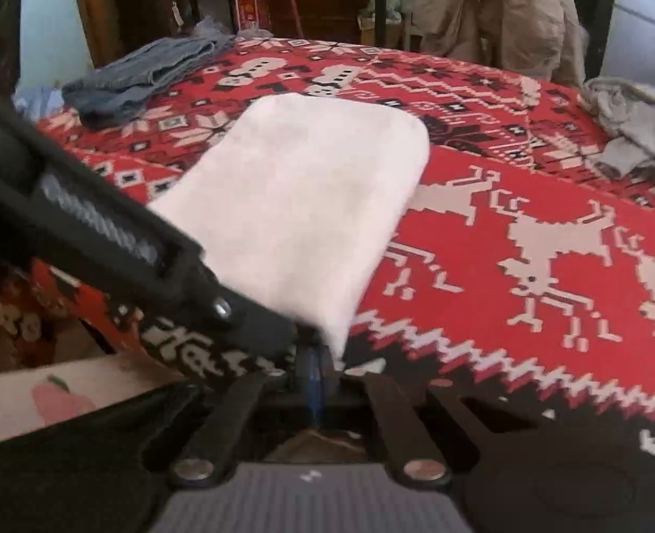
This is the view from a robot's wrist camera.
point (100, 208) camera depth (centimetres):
8.5
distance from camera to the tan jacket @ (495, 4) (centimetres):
89.0
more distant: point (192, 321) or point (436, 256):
point (436, 256)
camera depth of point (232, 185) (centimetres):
23.7
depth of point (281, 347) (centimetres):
15.2
